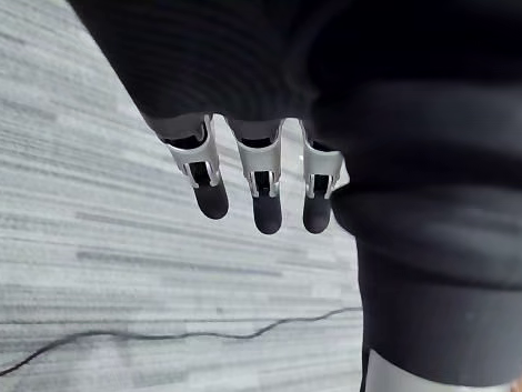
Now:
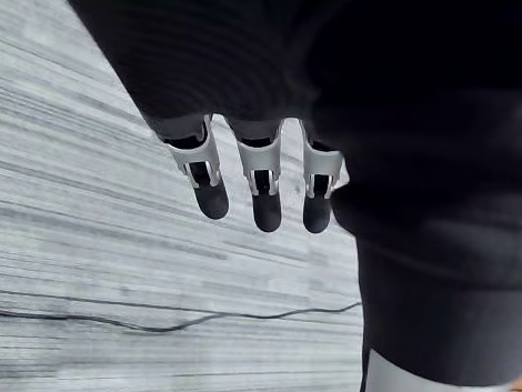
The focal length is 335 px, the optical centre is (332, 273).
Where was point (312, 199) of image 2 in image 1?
on the gripper
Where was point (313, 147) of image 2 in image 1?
on the gripper
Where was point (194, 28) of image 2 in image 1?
on the gripper
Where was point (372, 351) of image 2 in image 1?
on the gripper
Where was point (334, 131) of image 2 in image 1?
on the gripper
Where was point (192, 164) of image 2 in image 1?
on the gripper
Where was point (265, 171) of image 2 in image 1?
on the gripper
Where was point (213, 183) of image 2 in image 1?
on the gripper
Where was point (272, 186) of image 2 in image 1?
on the gripper
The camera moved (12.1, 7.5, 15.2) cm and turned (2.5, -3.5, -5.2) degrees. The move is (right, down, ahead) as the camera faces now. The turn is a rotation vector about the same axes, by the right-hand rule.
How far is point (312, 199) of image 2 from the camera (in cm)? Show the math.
Match in image 1: it moves with the camera, so can't triangulate
Depth by eye ≈ 17.4 cm
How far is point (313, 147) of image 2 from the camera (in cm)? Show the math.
Match in image 1: it moves with the camera, so can't triangulate
Depth by eye ≈ 13.4 cm
